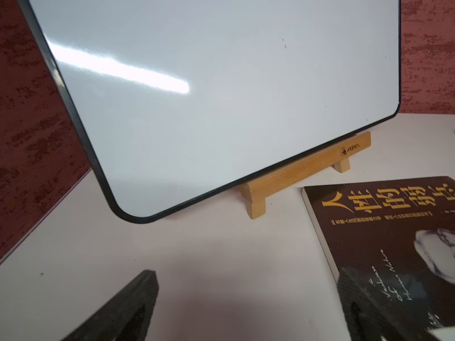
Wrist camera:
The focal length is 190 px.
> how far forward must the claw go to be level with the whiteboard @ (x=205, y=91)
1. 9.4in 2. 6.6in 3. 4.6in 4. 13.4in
3
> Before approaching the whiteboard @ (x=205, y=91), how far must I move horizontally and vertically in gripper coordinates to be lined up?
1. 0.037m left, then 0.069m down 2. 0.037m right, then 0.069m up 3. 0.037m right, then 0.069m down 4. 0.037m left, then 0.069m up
4
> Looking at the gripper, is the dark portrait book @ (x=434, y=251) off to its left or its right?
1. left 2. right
2
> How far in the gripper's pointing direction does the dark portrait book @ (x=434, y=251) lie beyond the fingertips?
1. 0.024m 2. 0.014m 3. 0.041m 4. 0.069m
4
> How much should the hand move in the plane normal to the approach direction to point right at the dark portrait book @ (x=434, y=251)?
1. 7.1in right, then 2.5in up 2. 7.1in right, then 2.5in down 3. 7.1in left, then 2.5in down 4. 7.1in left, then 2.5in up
2
